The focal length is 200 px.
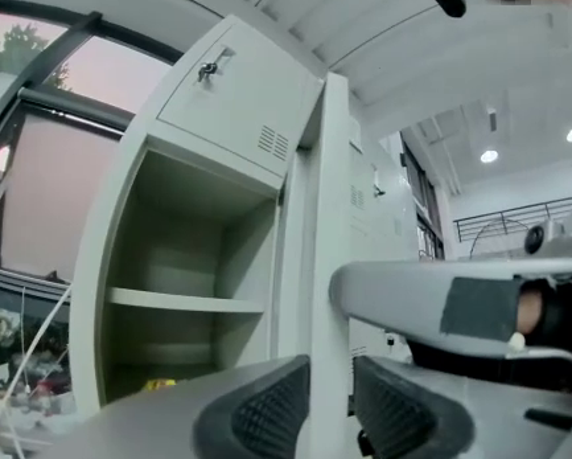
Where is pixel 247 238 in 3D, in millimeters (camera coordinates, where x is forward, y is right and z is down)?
(514, -97, 22)

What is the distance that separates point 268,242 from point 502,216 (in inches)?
259.68

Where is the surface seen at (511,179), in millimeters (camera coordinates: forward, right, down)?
(3401, 6188, -1768)

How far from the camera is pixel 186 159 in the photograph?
31.5 cm

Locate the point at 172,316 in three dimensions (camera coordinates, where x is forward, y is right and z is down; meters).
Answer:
(0.565, -0.360, 0.252)

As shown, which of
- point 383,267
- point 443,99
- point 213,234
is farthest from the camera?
point 443,99

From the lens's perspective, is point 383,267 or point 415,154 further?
point 415,154

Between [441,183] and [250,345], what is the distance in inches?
249.60

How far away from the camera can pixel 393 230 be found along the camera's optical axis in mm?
662

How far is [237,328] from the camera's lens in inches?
17.57

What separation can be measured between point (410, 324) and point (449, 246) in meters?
6.042

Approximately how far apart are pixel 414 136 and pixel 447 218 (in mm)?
2604

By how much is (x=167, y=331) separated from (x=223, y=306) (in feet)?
1.258

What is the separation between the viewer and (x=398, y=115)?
1.368 m

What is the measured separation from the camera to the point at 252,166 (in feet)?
1.193

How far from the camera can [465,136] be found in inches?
132.18

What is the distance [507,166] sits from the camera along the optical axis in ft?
11.085

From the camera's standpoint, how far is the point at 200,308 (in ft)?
0.972

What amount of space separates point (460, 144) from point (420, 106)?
4.133 metres

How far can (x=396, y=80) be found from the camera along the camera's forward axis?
130.4 cm

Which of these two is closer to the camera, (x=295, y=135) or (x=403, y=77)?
(x=295, y=135)

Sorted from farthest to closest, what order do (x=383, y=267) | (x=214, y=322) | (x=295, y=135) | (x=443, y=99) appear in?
(x=443, y=99) → (x=214, y=322) → (x=295, y=135) → (x=383, y=267)

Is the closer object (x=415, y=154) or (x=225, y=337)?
(x=225, y=337)
